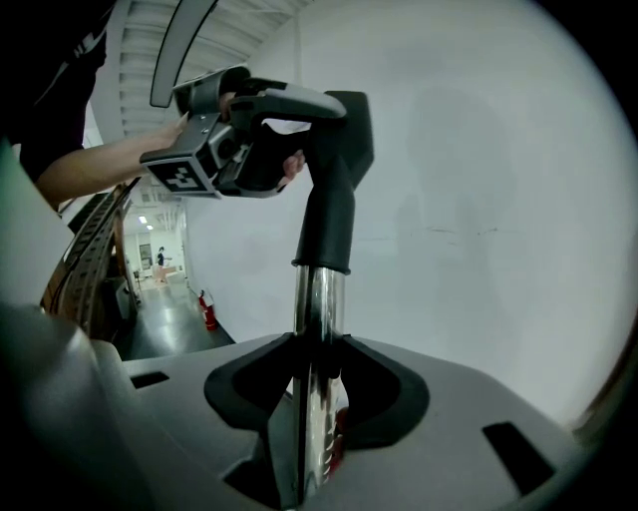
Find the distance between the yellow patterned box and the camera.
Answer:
This photo doesn't show any yellow patterned box.
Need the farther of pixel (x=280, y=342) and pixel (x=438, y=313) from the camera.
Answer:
Pixel (x=438, y=313) is further.
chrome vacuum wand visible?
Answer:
Yep.
